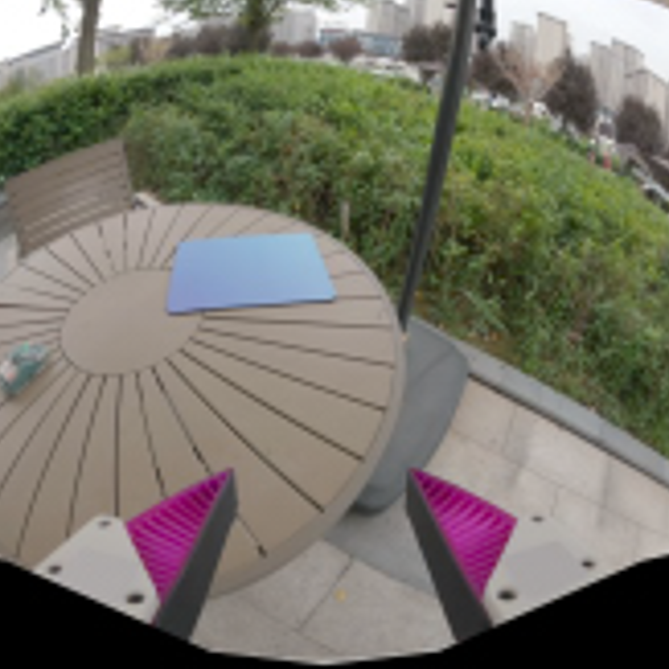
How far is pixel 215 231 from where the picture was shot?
2.205 ft

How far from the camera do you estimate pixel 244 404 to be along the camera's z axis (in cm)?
39.8

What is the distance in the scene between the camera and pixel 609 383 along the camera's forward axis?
1381 millimetres

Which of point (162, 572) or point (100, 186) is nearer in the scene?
point (162, 572)

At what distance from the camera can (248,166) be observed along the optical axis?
208.1 centimetres

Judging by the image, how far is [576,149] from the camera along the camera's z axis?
111.7cm

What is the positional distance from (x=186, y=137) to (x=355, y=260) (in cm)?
223.6

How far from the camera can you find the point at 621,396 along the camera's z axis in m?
1.344

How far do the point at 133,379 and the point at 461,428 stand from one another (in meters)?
1.272

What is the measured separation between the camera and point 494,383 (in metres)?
1.499

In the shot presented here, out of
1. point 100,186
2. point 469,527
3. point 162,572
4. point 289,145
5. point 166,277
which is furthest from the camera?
point 289,145

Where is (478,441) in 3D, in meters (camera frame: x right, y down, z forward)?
(0.579, 0.425, 1.318)

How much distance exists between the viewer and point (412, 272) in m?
1.106

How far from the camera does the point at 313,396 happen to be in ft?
1.371

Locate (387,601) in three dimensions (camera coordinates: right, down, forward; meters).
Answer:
(0.168, 0.806, 0.853)

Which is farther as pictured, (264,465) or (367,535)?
(367,535)

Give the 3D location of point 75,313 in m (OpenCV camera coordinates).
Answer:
(-0.412, -0.034, 0.463)

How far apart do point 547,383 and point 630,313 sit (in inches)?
21.62

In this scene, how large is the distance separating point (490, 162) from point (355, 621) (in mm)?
1832

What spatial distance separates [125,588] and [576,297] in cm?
173.5

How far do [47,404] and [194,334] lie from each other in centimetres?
23.4

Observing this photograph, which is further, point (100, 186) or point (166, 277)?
point (100, 186)

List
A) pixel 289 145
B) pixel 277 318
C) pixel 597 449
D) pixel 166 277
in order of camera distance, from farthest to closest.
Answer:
pixel 289 145, pixel 597 449, pixel 166 277, pixel 277 318
